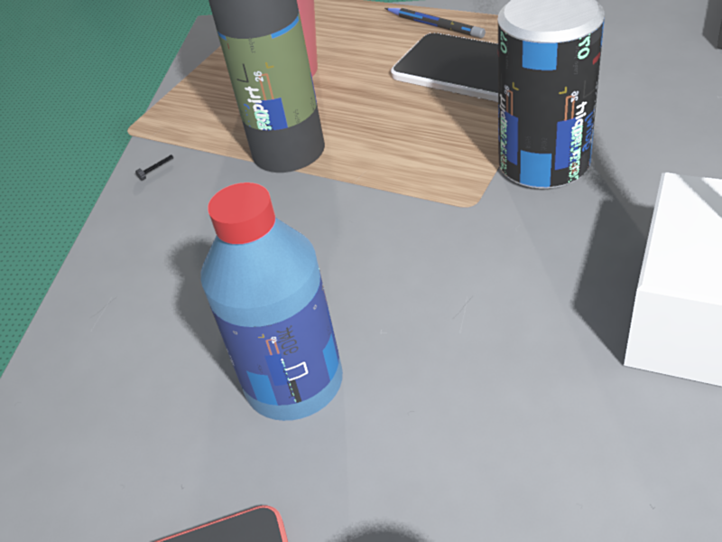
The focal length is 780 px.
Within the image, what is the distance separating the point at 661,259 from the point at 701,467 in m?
0.107

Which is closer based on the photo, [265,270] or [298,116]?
[265,270]

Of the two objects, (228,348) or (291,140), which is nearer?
(228,348)

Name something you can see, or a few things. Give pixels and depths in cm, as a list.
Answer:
- pen [439,22]: 73.6 cm
- bolt [143,173]: 62.3 cm
- bottle [270,306]: 37.8 cm
- can [548,88]: 49.5 cm

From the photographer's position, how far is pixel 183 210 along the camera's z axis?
594 millimetres

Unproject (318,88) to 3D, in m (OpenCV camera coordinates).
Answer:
(-0.038, -0.162, 0.693)

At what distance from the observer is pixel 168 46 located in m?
2.511

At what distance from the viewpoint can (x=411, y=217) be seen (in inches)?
21.84

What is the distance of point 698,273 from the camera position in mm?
396

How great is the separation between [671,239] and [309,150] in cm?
29.1

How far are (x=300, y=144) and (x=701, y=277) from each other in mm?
315

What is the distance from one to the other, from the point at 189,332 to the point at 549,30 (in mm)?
294

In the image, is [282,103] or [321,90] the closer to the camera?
[282,103]

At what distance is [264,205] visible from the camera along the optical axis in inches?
14.38

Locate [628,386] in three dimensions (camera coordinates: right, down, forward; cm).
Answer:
(14.8, 6.4, 43.1)

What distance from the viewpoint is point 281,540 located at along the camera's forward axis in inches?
15.09

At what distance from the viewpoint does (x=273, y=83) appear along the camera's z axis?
0.556 m

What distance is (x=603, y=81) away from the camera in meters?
0.644
